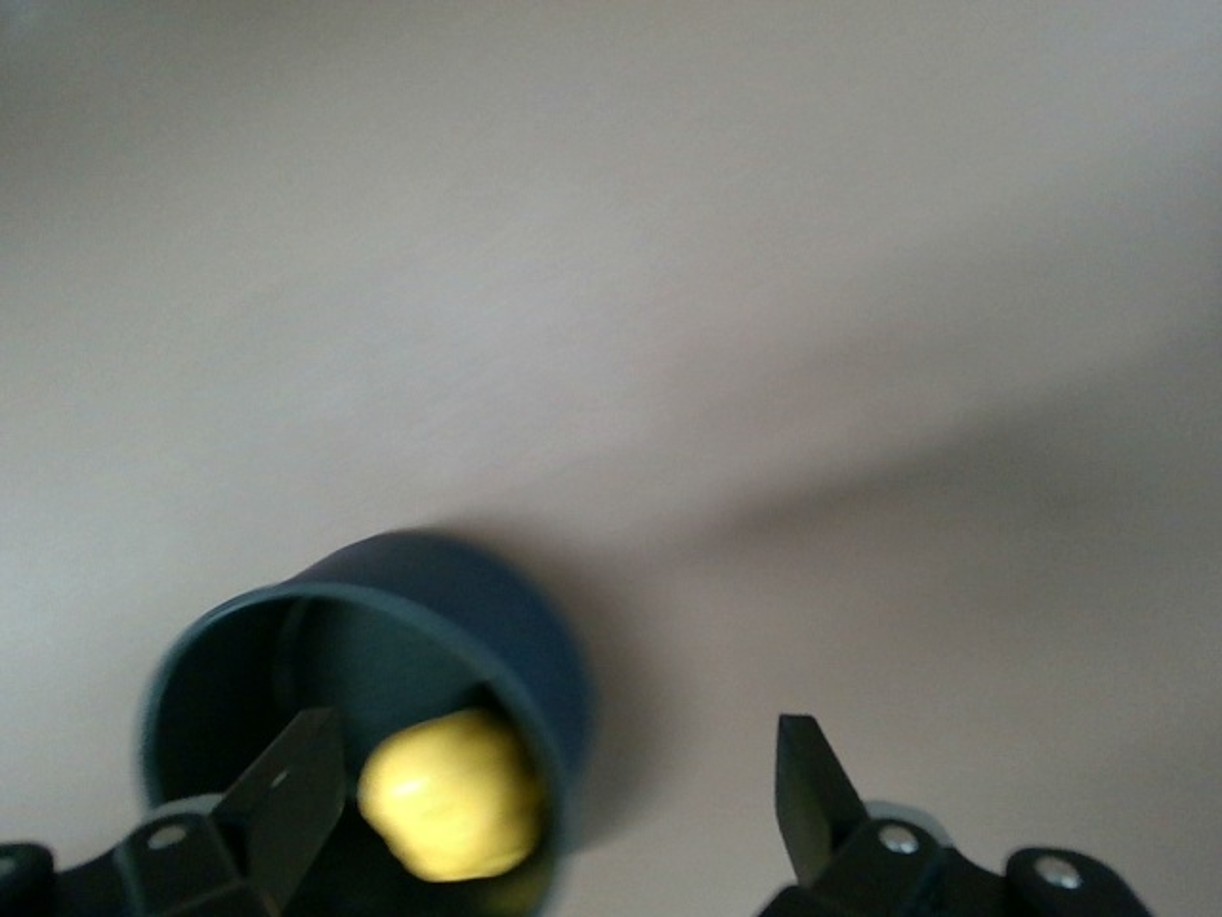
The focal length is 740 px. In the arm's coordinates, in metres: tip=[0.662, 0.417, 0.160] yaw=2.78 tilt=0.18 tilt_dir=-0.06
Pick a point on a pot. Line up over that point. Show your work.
Pot: at (522, 652)
Spot straight below the gripper: (651, 537)
Gap right in the image: about -0.043 m
Gap up in the image: about -0.031 m
Image right, in the arm's axes = (cos(yaw), sin(yaw)) = (cos(2.78), sin(2.78)) = (-0.935, 0.354)
Image up, in the arm's axes = (-sin(yaw), cos(yaw)) = (-0.354, -0.935)
Move = gap right * image right + gap up * image up = -0.043 * (-0.935, 0.354) + (-0.031) * (-0.354, -0.935) = (0.051, 0.014) m
Target = tip + move = (0.662, 0.417) + (0.051, 0.014) = (0.713, 0.431) m
Distance to move = sqrt(0.051^2 + 0.014^2) = 0.053 m
Lined up before the move (within 0.02 m)? 0.053 >= 0.02, so no
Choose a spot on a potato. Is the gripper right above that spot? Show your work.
Potato: at (453, 795)
Spot straight below the gripper: (651, 537)
Gap right in the image: about -0.069 m
Gap up in the image: about -0.086 m
Image right, in the arm's axes = (cos(yaw), sin(yaw)) = (cos(2.78), sin(2.78)) = (-0.935, 0.354)
Image up, in the arm's axes = (-sin(yaw), cos(yaw)) = (-0.354, -0.935)
Move = gap right * image right + gap up * image up = -0.069 * (-0.935, 0.354) + (-0.086) * (-0.354, -0.935) = (0.095, 0.056) m
Target = tip + move = (0.662, 0.417) + (0.095, 0.056) = (0.757, 0.473) m
Distance to move = sqrt(0.095^2 + 0.056^2) = 0.110 m
Lined up (within 0.02 m)? 0.110 >= 0.02, so no
